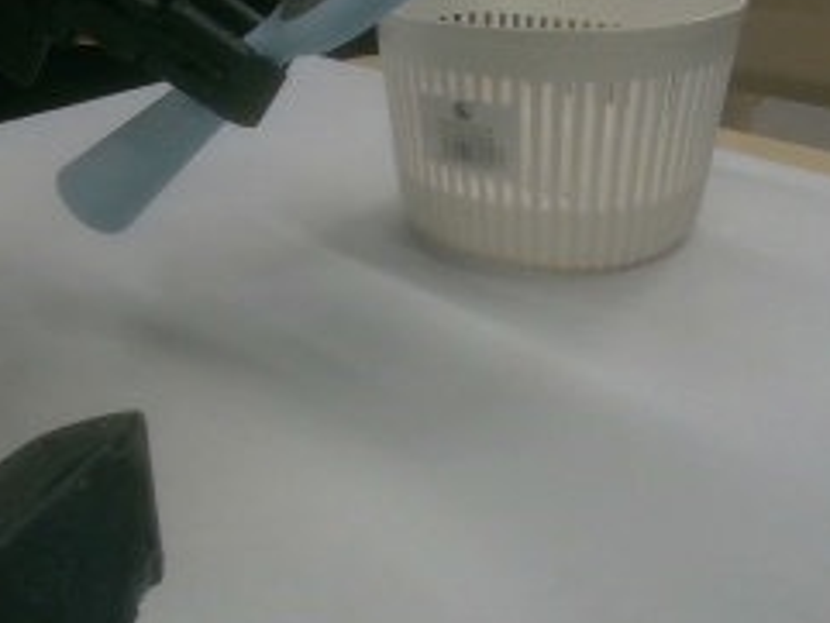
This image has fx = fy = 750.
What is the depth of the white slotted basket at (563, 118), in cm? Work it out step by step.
Actual size ≈ 14.2 cm
Edges: (390, 122), (718, 122)
Apparent size = 718 − 390 = 328 px
Depth = focal length × actual size / apparent size = 750 × 14.2 / 328 = 32.5 cm
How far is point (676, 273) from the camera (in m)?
0.331
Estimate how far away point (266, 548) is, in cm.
21.2
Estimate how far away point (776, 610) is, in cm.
19.0
